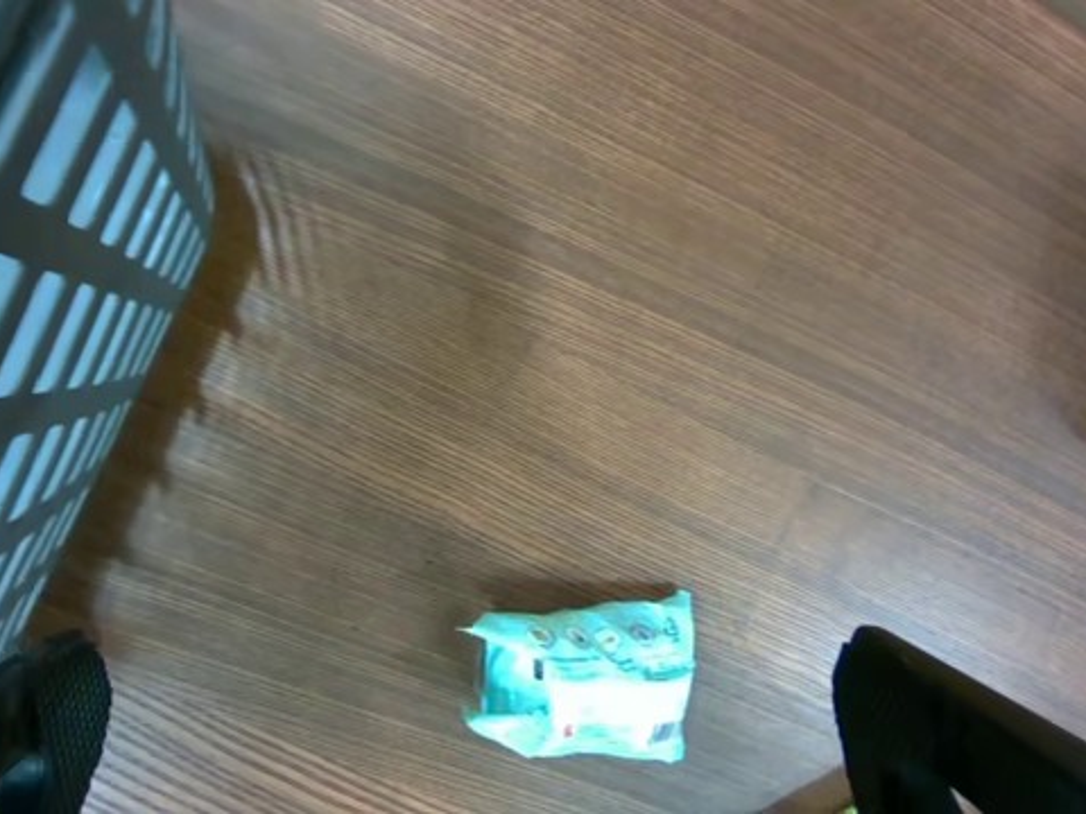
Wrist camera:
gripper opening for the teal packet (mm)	61
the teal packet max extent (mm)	96
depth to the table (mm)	361
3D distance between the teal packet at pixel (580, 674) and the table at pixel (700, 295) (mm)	188
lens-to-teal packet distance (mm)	313
